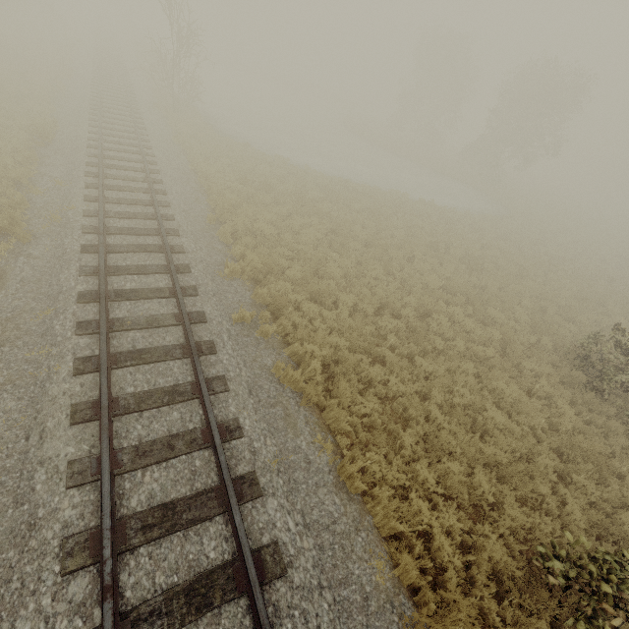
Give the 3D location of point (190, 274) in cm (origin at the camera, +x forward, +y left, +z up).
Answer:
(855, 338, 108)

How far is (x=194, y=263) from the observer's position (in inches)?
352

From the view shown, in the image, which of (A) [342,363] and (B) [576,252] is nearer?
(A) [342,363]

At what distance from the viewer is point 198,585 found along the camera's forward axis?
154 inches

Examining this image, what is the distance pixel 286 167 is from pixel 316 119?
27.1 m

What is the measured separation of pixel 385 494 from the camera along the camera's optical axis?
18.7 ft

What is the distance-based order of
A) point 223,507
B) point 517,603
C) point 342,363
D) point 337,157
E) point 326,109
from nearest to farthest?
point 223,507 < point 517,603 < point 342,363 < point 337,157 < point 326,109

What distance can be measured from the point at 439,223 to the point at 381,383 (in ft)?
49.0

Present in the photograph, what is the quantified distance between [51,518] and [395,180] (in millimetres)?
28960

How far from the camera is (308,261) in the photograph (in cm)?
1137

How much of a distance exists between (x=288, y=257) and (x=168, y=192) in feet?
17.1

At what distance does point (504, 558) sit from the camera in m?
5.24

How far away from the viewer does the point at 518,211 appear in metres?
28.2

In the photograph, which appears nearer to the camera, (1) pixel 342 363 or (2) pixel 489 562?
(2) pixel 489 562

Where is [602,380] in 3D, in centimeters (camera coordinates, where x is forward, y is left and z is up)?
(970, -889, -205)

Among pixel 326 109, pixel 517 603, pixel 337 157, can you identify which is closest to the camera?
pixel 517 603

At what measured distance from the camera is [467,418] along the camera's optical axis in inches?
306

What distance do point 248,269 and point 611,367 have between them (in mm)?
11761

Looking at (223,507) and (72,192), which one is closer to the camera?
(223,507)

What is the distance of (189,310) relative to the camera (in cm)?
753

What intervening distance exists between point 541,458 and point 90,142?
19.2 m

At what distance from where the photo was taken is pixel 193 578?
3951 millimetres
